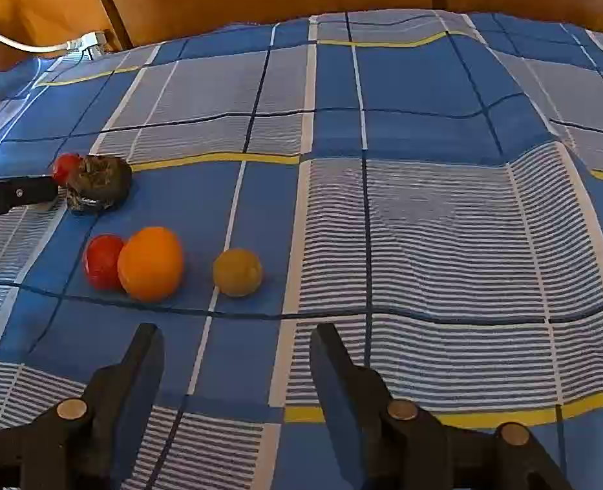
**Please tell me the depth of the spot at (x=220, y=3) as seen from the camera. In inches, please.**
15.2 in

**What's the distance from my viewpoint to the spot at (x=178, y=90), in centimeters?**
31.9 cm

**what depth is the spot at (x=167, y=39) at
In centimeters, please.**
42.1 cm

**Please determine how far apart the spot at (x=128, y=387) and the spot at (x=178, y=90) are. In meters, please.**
0.300 m

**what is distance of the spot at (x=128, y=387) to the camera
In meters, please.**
0.080 m

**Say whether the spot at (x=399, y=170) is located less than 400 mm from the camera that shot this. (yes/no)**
yes

